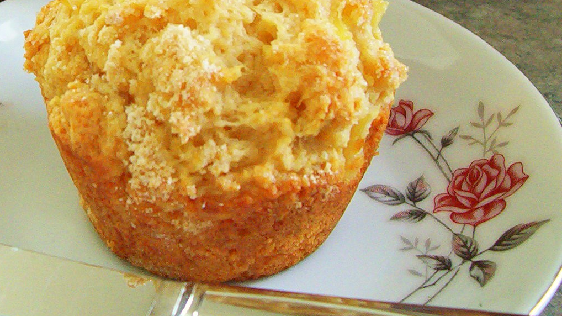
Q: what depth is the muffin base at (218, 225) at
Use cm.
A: 24.3 centimeters from the camera.
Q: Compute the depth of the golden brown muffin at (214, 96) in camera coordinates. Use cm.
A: 23.7 centimeters from the camera.
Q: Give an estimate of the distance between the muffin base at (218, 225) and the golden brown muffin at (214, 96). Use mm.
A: ~27 millimeters
